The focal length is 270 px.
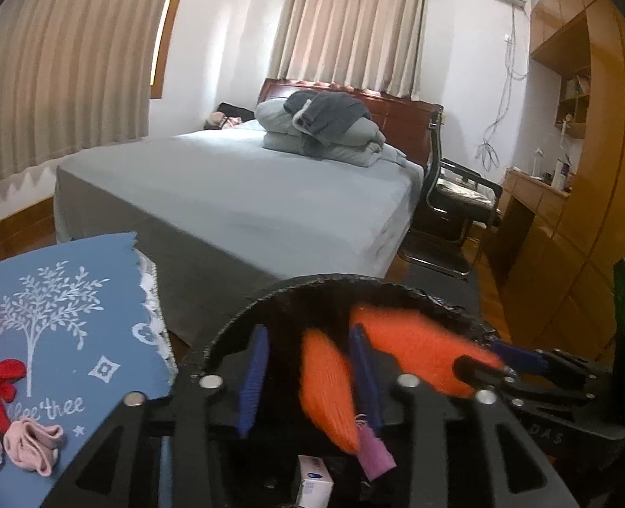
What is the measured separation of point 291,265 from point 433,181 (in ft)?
3.85

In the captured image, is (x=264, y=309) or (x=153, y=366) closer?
(x=153, y=366)

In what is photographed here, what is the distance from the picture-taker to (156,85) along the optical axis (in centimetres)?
169.6

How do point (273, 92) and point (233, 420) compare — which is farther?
point (273, 92)

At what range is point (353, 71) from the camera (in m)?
1.93

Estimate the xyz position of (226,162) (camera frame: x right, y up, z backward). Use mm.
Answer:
(-359, 385, -1024)

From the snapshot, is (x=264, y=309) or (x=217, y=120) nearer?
(x=264, y=309)

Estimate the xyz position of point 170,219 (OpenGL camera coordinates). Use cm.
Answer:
(-33.9, 8.4, -56.7)

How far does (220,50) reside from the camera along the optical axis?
2121 millimetres

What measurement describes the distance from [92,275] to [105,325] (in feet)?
0.34

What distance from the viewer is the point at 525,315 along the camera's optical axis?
979 millimetres

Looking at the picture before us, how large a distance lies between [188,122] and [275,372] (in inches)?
108.27

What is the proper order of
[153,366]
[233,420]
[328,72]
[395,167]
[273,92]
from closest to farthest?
[233,420], [153,366], [395,167], [328,72], [273,92]

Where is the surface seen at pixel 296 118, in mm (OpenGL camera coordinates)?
(-85, 727, -1292)

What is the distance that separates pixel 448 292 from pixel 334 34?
237.2 centimetres

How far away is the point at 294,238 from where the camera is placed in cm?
53.0

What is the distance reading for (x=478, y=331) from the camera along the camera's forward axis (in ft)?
0.84

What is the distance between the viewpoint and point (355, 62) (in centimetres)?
187.7

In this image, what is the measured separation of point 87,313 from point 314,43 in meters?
2.69

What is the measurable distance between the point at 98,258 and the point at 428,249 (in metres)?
1.73

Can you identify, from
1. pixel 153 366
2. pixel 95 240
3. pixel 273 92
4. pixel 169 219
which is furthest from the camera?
pixel 273 92

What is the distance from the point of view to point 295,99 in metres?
1.31

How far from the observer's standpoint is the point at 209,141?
4.765 feet
